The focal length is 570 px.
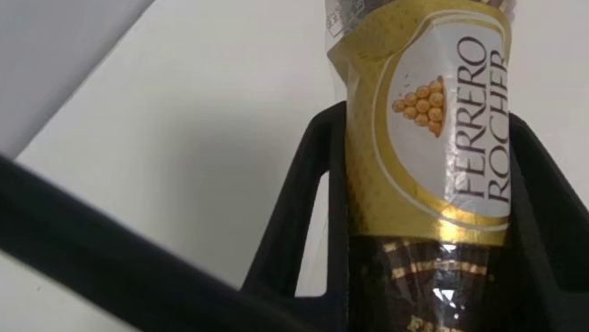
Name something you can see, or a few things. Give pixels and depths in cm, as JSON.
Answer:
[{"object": "packet", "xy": [425, 100], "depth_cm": 8.7}]

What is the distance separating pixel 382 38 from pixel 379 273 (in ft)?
0.124

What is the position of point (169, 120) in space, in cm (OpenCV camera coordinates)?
(-5.1, -1.9, 24.6)

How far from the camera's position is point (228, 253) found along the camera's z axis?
0.227 metres

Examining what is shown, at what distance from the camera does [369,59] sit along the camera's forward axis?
0.094 metres

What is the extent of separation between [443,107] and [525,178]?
0.021m

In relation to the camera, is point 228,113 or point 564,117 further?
point 228,113

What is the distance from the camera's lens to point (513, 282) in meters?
0.084

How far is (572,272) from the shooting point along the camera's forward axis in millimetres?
79

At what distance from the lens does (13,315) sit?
0.237 meters

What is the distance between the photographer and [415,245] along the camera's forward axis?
0.084 metres

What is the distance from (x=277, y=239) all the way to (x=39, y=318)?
18.0cm

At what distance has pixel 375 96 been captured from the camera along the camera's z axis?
0.301 feet

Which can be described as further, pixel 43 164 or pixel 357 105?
pixel 43 164

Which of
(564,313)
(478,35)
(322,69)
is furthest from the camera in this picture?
(322,69)

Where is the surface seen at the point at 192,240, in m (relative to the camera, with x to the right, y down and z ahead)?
(-0.038, 0.028, 0.231)

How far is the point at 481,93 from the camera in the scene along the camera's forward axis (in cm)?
8.8

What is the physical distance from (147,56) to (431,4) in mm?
187
